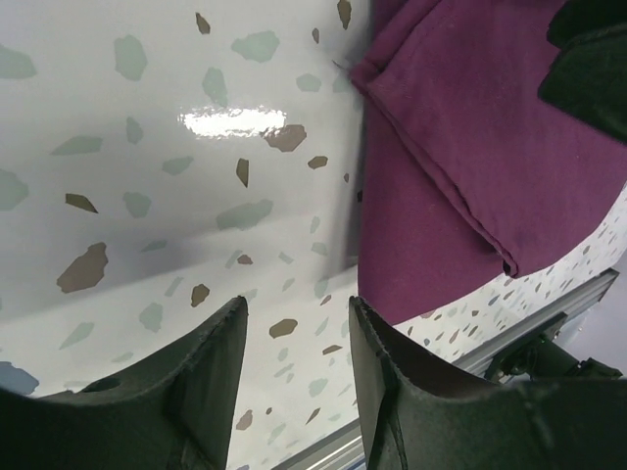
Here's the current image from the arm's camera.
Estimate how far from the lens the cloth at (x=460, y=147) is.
Approximately 17.2 cm.
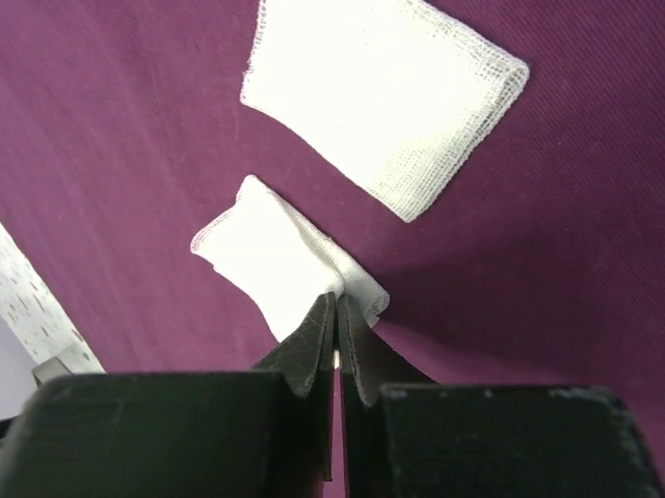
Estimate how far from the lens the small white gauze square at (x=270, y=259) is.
Approximately 15.6 cm.
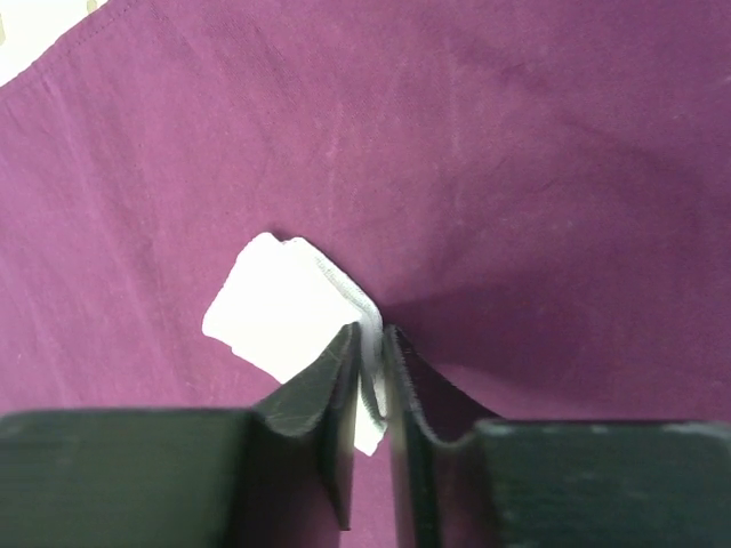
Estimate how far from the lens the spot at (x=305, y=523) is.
Approximately 6.9 cm.
